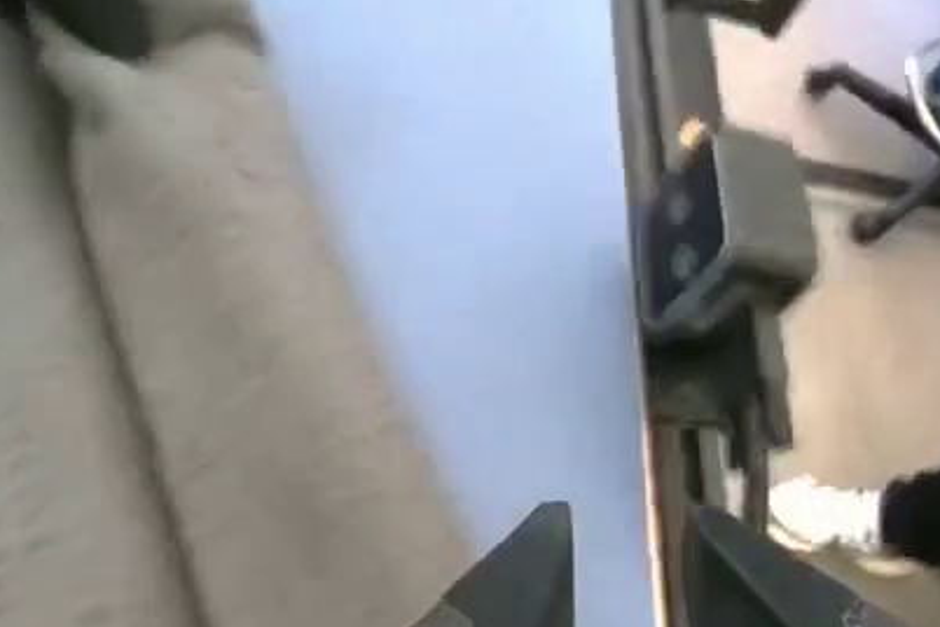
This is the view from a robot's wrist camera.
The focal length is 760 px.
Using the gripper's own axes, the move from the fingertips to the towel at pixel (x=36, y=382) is 4.8 inches to the left, 0.2 inches up and 2.3 inches forward.
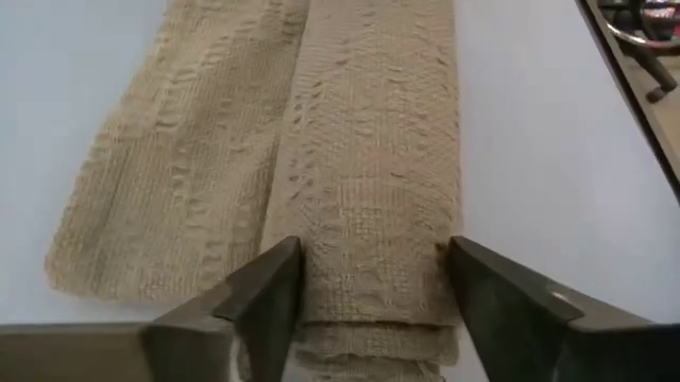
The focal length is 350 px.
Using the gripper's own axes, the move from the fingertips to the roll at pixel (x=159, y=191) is 3.2 inches to the left, 0.4 inches up and 1.1 inches forward.
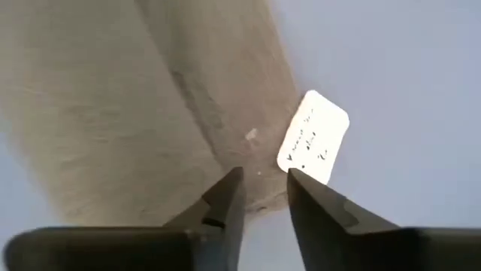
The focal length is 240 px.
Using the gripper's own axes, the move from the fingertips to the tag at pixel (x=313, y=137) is 1.4 inches to the right, 0.1 inches up and 1.8 inches forward.
